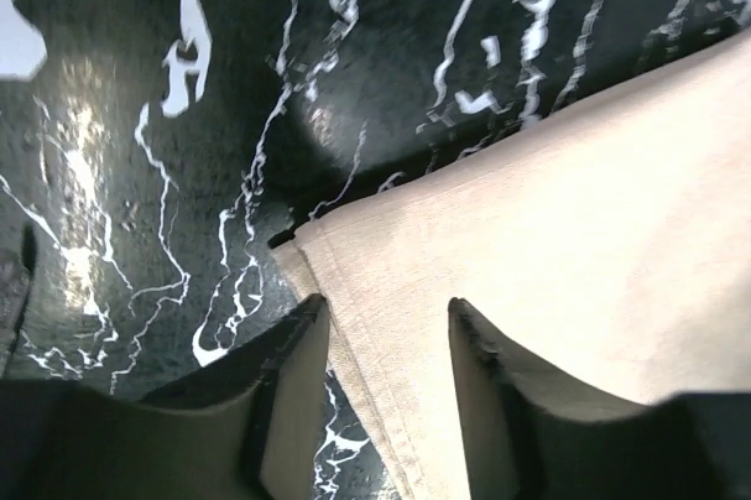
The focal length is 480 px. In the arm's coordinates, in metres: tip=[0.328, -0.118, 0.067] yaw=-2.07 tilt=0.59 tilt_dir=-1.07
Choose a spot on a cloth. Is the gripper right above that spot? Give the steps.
Cloth: at (603, 232)
Going straight down, the gripper lands at: (349, 248)
Offset right in the image ≈ 0.131 m
Offset up in the image ≈ -0.008 m, ignoring height (the point only appears above the landing spot because of the viewpoint)
Image right, in the arm's axes = (cos(yaw), sin(yaw)) = (cos(-2.07), sin(-2.07)) = (-0.479, -0.878)
Image up, in the arm's axes = (-sin(yaw), cos(yaw)) = (0.878, -0.479)
Move = offset right * image right + offset up * image up = 0.131 * (-0.479, -0.878) + (-0.008) * (0.878, -0.479) = (-0.070, -0.111) m
Goal = tip + move = (0.328, -0.118) + (-0.070, -0.111) = (0.258, -0.229) m
Length of the move = sqrt((-0.070)^2 + (-0.111)^2) = 0.131 m
Lined up (within 0.02 m)? 0.131 >= 0.02, so no
